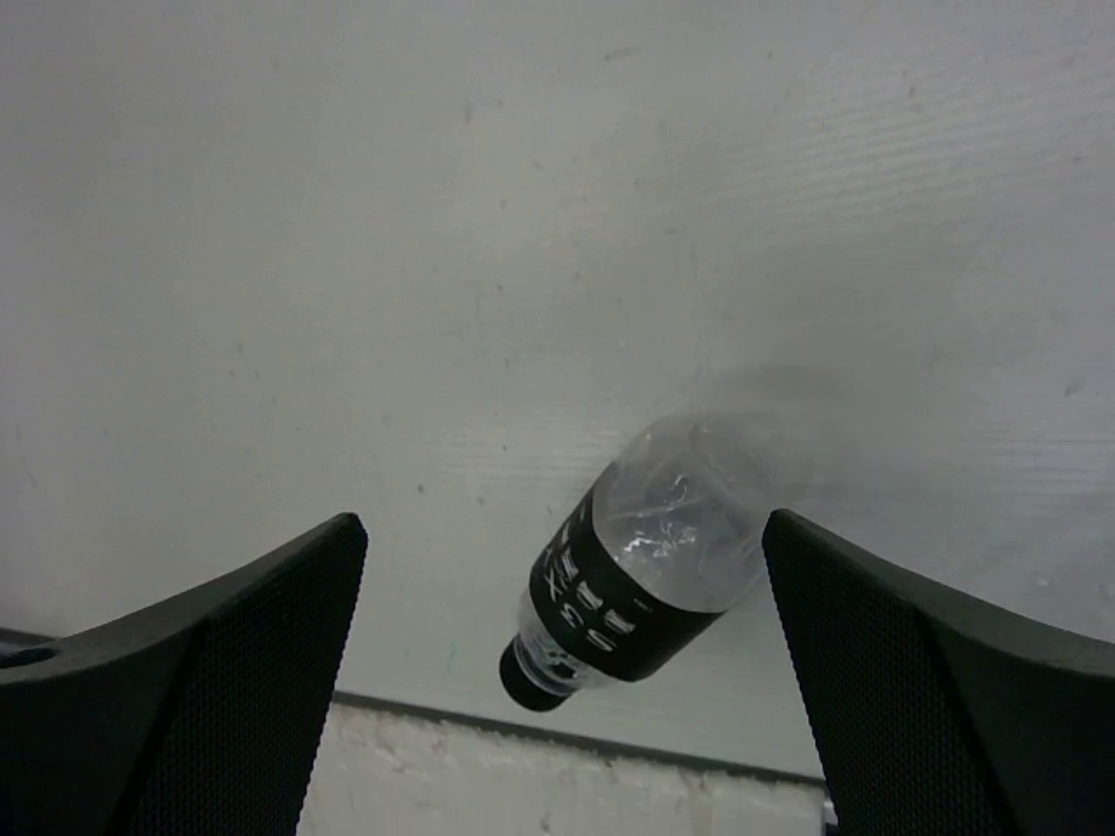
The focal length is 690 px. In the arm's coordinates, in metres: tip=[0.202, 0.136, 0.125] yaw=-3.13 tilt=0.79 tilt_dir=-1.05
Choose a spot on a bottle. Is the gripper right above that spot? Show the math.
Bottle: pixel (655, 552)
Going straight down, the gripper lands at: (700, 424)
Error right in the picture ≈ 0.003 m
Error up in the picture ≈ -0.030 m
Picture right, in the arm's axes = (cos(yaw), sin(yaw)) = (cos(-3.13), sin(-3.13)) = (-1.000, -0.012)
Picture up, in the arm's axes = (-sin(yaw), cos(yaw)) = (0.012, -1.000)
Move = error right × picture right + error up × picture up = 0.003 × (-1.000, -0.012) + (-0.030) × (0.012, -1.000) = (-0.003, 0.030) m
New position = tip + move = (0.202, 0.136) + (-0.003, 0.030) = (0.199, 0.166) m
Length of the move = √((-0.003)² + 0.030²) = 0.030 m
Lined up (within 0.02 m)? 0.030 ≥ 0.02, so no
